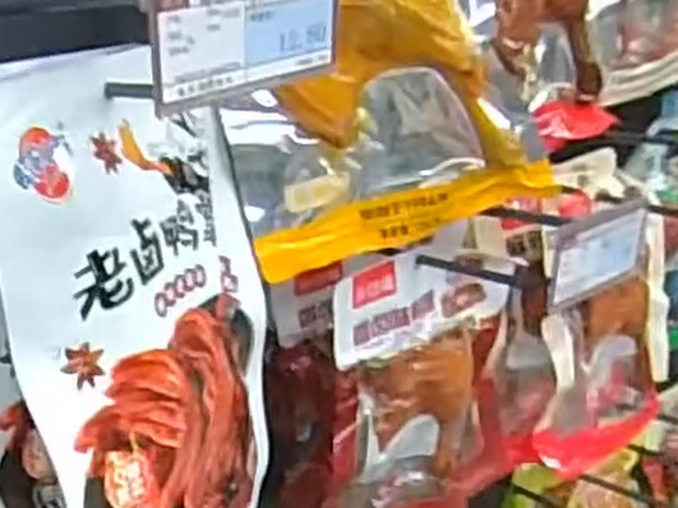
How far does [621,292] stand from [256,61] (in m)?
0.498

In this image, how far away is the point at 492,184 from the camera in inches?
19.89

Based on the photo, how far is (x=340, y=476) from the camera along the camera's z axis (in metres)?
0.601

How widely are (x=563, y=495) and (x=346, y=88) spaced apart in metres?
0.552

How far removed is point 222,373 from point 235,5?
0.198 m

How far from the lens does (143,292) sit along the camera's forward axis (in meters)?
0.392

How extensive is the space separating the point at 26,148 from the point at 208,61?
85 millimetres

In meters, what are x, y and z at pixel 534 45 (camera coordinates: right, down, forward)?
(0.118, -0.128, 0.619)

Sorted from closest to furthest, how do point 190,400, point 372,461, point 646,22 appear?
1. point 190,400
2. point 372,461
3. point 646,22

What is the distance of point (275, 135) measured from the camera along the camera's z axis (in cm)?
48.7

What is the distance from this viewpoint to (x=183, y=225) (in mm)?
432

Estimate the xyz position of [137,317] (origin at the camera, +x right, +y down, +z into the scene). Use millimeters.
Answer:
(-86, 27, 388)

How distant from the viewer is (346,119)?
487 mm

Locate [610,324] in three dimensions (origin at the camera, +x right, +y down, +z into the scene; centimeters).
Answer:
(20.5, 5.7, 74.8)

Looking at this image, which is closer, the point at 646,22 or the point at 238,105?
the point at 238,105

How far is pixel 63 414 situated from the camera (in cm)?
36.4

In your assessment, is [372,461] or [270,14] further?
[372,461]

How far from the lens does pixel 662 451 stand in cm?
96.9

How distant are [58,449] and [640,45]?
54.1 centimetres

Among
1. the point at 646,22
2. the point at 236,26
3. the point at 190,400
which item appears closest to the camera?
the point at 236,26

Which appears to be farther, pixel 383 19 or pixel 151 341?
pixel 383 19

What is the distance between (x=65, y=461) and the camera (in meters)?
0.362

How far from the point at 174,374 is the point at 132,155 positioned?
0.322 ft
